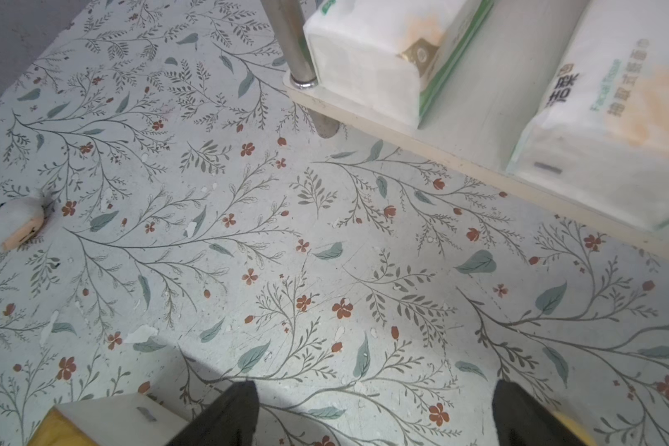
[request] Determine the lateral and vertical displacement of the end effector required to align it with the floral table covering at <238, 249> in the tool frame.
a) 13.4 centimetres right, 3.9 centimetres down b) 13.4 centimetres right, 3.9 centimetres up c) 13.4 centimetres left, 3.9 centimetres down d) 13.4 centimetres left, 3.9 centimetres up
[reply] c
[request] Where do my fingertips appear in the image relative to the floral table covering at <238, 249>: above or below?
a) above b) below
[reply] b
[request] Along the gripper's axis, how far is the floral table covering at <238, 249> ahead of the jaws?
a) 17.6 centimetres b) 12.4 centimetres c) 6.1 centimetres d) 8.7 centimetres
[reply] a
